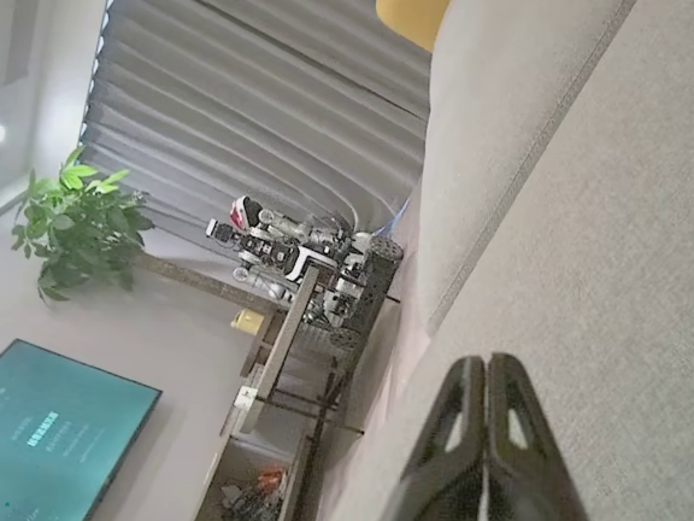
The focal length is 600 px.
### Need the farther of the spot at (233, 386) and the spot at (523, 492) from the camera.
spot at (233, 386)

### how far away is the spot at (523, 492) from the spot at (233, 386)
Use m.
3.58

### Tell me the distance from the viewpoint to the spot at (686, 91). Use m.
0.27

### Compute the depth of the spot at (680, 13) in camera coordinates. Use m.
0.31

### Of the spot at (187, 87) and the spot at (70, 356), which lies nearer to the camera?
spot at (70, 356)

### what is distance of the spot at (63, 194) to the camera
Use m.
3.80

